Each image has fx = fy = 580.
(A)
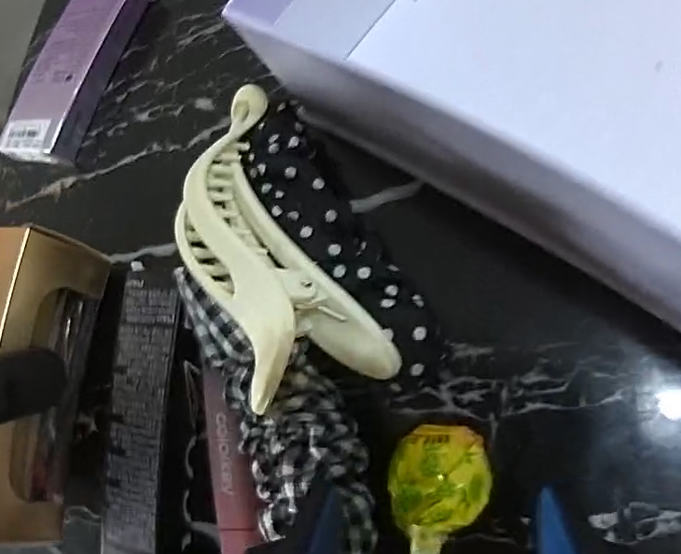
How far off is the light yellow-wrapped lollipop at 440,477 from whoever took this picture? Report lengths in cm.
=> 12.0
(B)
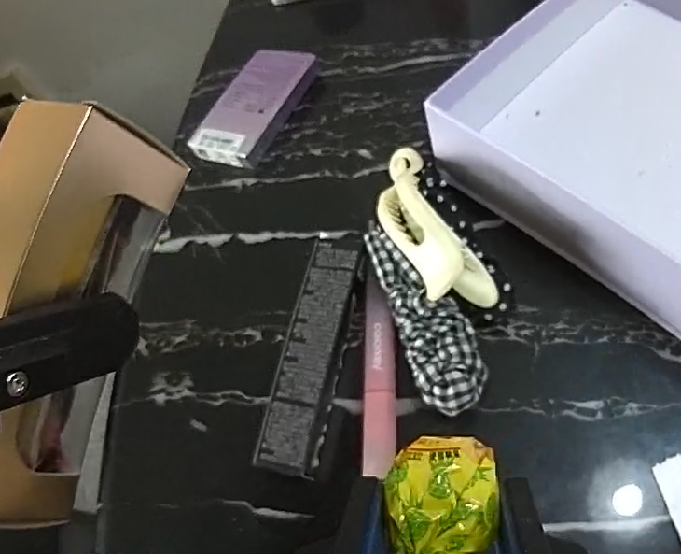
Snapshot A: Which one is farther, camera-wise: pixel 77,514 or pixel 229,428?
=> pixel 77,514
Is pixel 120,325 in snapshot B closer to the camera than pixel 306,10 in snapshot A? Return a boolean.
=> true
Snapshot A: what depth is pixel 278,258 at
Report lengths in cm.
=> 13.4
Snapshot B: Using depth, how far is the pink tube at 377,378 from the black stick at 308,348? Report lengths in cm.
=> 3.5
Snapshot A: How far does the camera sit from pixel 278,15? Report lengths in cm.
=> 14.9
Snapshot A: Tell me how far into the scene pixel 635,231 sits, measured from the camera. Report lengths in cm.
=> 9.6
